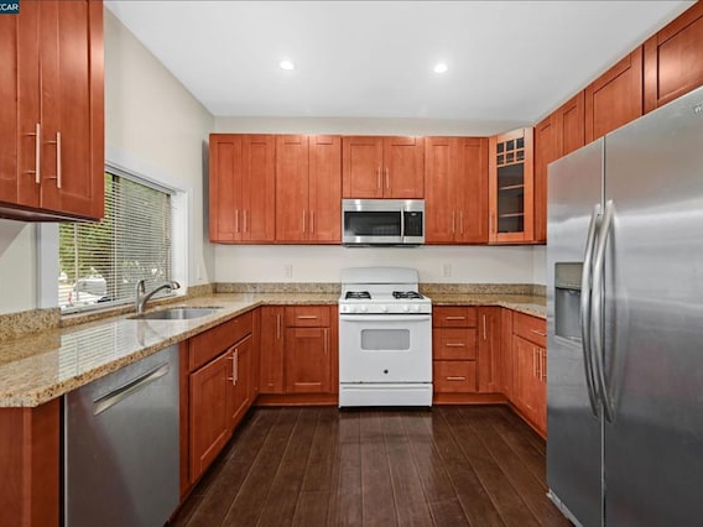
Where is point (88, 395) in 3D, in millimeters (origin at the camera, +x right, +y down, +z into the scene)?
(-808, 406, 1189)

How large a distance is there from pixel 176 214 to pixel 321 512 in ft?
8.27

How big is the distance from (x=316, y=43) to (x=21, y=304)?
7.05 feet

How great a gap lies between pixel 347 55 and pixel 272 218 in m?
1.54

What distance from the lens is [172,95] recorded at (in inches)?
115

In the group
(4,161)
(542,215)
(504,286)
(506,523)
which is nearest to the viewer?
(4,161)

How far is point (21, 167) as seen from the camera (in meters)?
1.25

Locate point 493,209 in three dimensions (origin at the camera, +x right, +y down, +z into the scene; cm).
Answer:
(131, -50, 348)

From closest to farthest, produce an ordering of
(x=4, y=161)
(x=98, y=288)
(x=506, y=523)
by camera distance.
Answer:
(x=4, y=161) < (x=506, y=523) < (x=98, y=288)

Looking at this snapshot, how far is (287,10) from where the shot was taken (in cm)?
214

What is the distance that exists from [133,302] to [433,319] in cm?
228

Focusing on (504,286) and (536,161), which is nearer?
(536,161)

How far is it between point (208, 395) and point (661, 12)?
3314 millimetres

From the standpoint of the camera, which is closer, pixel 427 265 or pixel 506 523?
pixel 506 523

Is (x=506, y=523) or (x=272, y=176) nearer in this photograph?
(x=506, y=523)

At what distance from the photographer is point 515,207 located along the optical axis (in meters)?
3.32

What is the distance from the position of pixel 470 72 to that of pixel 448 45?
46cm

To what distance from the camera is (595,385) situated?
1437mm

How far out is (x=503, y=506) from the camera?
192cm

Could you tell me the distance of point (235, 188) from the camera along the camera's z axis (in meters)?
3.52

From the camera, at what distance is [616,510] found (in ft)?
4.55

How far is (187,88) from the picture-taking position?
315cm

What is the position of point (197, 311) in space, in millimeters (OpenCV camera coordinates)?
(-1099, 341, 2748)
